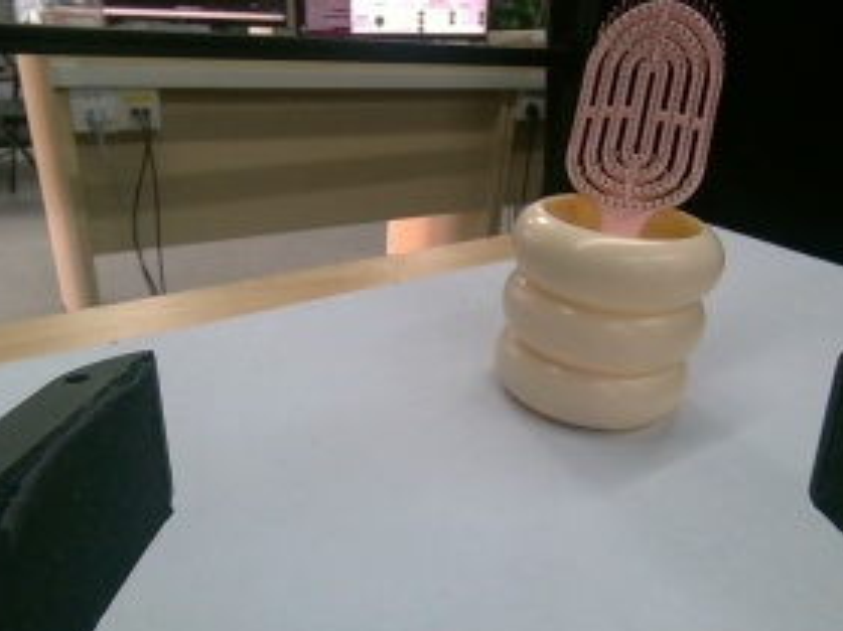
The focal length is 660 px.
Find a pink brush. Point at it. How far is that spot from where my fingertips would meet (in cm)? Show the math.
Where the fingertips would meet: at (478, 374), depth ~ 11.2 cm
Pink brush: at (654, 67), depth ~ 34.7 cm
Ahead = object depth - fingertip depth = 34.7 - 11.2 = 23.5 cm
Right of the fingertips ~ 11.4 cm
Down from the fingertips ~ -15.9 cm
Straight-line distance = sqrt(ahead**2 + right**2 + down**2) = sqrt(23.5**2 + 11.4**2 + (-15.9)**2) = 30.6 cm
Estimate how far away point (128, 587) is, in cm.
22.8
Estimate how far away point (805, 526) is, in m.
0.28
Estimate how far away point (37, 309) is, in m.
1.91
